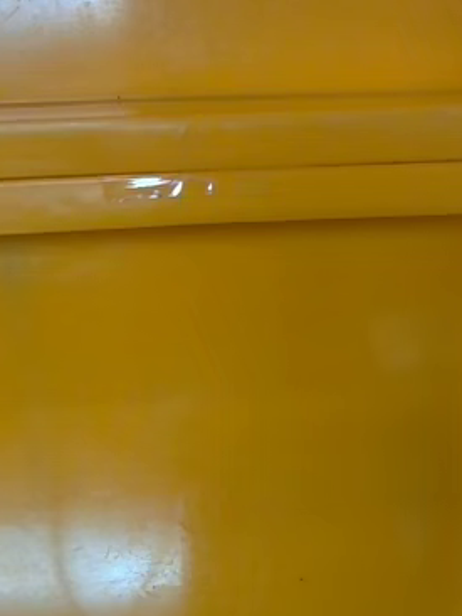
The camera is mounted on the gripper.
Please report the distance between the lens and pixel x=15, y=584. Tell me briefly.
The range from the camera to pixel x=15, y=584 is 0.299 meters.

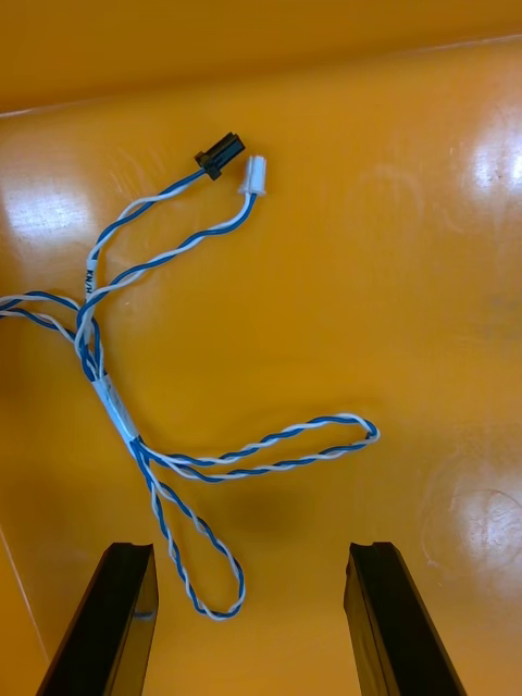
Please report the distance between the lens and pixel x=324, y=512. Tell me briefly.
The range from the camera to pixel x=324, y=512 is 0.132 meters.

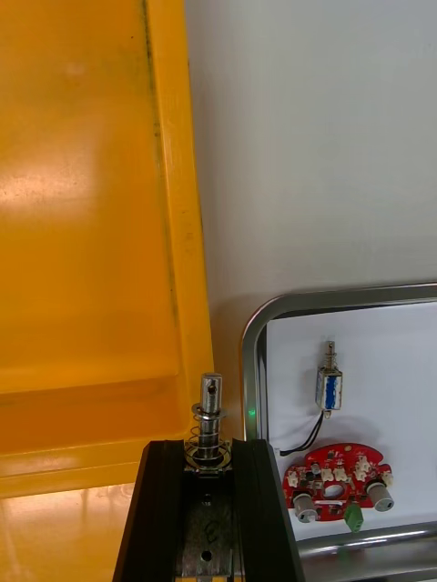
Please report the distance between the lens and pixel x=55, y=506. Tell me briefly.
The range from the camera to pixel x=55, y=506 is 0.283 meters.

